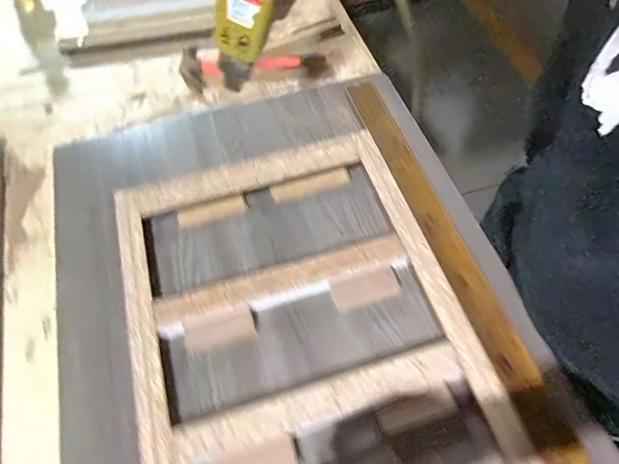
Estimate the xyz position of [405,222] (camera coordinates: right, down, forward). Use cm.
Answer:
(12.6, -1.3, 58.1)

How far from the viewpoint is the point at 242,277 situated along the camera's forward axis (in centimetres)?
53.6

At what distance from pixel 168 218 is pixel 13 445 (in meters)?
0.311

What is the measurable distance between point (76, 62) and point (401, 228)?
0.645 metres

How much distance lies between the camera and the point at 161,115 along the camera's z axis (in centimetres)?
71.7

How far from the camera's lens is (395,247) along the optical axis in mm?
564

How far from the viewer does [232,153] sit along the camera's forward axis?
27.11 inches

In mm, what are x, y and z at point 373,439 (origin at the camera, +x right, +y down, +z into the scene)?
(66, 212, 454)

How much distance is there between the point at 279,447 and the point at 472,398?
208 mm

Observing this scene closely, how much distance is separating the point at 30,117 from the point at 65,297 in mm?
364

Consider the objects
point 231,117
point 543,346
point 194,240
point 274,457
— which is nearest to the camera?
point 274,457

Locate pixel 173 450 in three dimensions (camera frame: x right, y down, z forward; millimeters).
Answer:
(-134, 216, 439)

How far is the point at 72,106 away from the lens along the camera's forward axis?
29.39 inches

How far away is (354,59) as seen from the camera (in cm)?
78.5

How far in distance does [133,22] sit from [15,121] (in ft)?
0.953

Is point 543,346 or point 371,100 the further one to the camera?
point 371,100

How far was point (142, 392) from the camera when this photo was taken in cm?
47.3

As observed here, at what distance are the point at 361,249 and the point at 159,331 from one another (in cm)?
26.0

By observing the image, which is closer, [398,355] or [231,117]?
[398,355]

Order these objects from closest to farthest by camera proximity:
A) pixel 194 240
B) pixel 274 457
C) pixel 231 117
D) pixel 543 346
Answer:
pixel 274 457
pixel 543 346
pixel 194 240
pixel 231 117

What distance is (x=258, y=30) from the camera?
13.31 inches

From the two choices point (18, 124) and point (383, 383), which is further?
point (18, 124)

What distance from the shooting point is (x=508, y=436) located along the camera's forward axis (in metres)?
0.448
